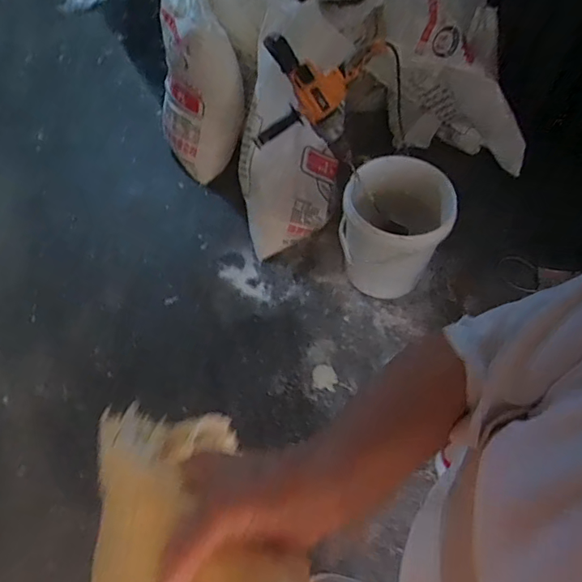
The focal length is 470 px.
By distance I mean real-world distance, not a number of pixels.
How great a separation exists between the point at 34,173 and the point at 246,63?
2.863 feet

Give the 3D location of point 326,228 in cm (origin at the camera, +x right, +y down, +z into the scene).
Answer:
(11.7, -20.5, 155.4)

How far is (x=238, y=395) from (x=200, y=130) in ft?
2.978

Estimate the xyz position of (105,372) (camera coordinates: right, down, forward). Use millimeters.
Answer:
(-529, 233, 1340)

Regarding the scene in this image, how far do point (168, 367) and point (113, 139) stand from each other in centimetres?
96.4

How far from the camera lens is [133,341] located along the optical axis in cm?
140.5

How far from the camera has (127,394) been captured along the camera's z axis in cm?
133.6

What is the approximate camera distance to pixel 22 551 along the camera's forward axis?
3.730 feet

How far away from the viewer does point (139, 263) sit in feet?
5.065

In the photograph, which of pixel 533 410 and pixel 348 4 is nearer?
pixel 533 410

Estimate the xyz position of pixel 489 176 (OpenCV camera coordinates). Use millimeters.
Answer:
(699, -403, 1649)

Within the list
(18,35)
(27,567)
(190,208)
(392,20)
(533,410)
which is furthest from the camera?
(18,35)

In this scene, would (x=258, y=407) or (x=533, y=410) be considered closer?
(x=533, y=410)

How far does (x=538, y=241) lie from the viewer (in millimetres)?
1544

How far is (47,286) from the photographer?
145.4 cm

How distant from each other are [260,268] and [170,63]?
29.01 inches

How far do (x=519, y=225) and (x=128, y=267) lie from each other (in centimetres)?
133.9

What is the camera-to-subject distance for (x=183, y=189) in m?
1.682

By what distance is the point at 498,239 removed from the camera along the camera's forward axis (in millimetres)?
1546

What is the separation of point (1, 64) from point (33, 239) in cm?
109.1

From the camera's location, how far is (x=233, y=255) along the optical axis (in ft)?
5.126

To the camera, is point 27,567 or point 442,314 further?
point 442,314

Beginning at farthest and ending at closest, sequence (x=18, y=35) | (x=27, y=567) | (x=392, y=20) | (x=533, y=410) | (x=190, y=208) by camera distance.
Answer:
(x=18, y=35) → (x=190, y=208) → (x=392, y=20) → (x=27, y=567) → (x=533, y=410)
